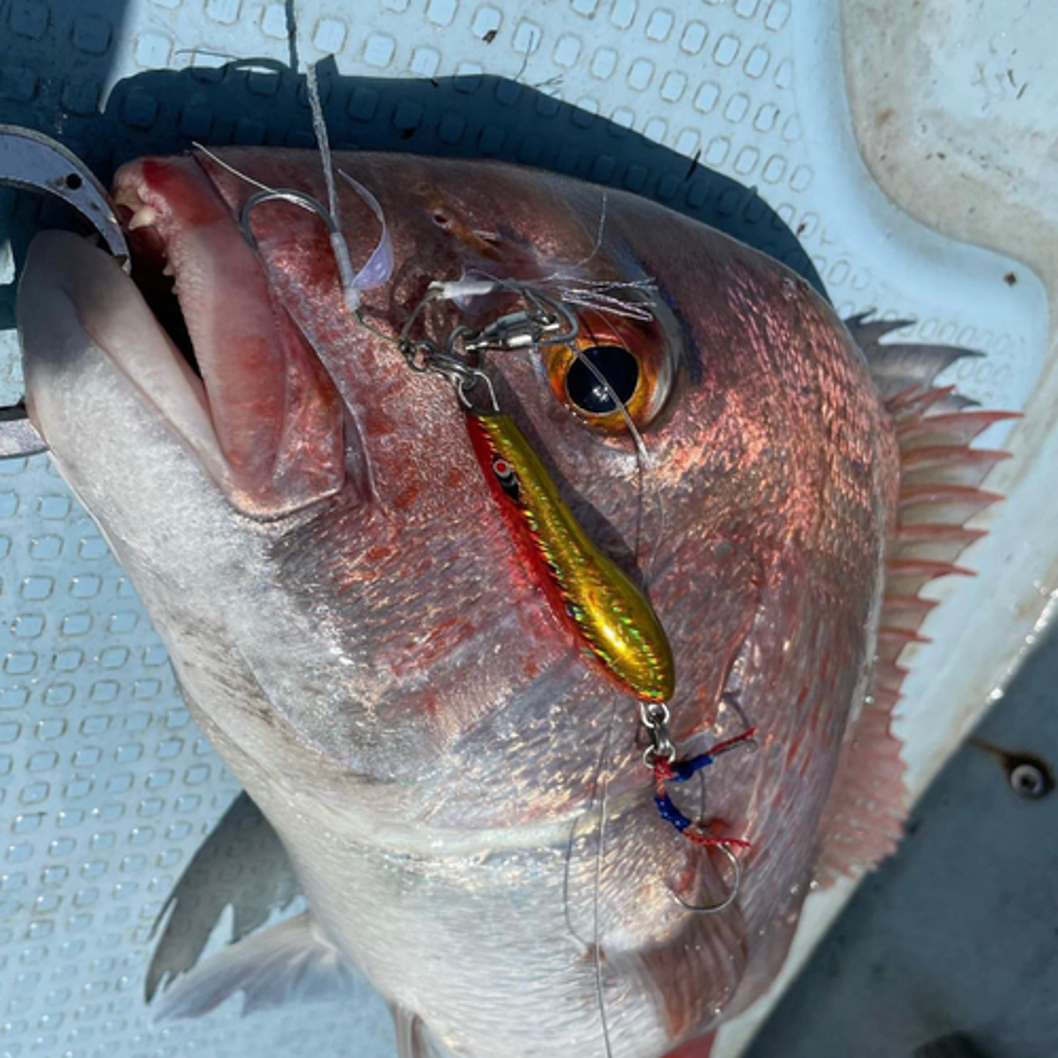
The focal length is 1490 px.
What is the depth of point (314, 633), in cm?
29.9
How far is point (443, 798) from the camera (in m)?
0.326
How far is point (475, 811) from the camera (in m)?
0.330
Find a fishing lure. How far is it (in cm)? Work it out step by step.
Location: (538, 504)
Edges: (341, 174), (735, 898)
Span in pixels = sqrt((735 - 341)**2 + (898 - 174)**2) = 824 px
Actual span ~ 16.5 cm
Depth = focal length * actual span / span in pixels = 1490 * 16.5 / 824 = 29.8 cm
